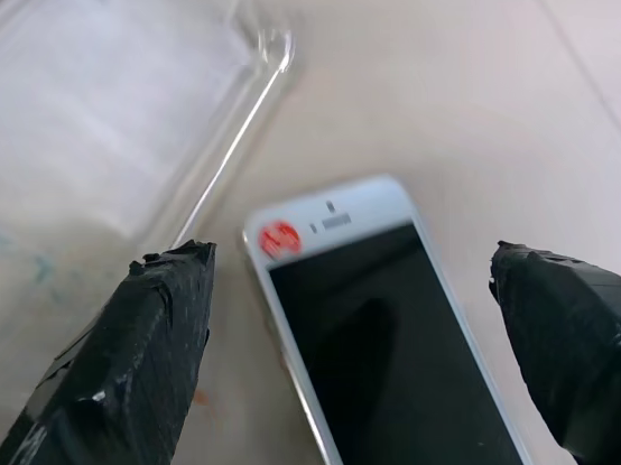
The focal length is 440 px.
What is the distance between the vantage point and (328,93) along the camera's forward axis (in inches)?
5.76

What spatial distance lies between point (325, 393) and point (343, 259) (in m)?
0.036

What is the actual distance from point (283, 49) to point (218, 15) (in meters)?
0.023

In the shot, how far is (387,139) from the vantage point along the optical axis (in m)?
0.147

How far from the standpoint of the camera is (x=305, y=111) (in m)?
0.142

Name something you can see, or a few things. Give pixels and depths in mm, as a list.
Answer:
- black screen (390,338): 119 mm

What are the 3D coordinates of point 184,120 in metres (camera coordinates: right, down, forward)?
(-0.036, -0.032, 0.127)

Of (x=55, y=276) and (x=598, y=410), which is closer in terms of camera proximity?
(x=598, y=410)

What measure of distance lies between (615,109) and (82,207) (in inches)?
8.87

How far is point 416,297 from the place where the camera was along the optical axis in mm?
128

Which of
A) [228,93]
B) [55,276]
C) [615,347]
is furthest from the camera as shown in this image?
[228,93]

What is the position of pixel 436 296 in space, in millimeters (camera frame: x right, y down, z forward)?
(37, 19, 130)

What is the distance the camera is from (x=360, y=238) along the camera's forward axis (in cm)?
12.9

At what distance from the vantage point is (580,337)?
0.067 meters

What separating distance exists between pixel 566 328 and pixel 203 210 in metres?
0.088

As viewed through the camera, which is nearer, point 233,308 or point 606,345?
point 606,345

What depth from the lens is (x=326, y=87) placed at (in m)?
0.147

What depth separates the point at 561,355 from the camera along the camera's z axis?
71mm
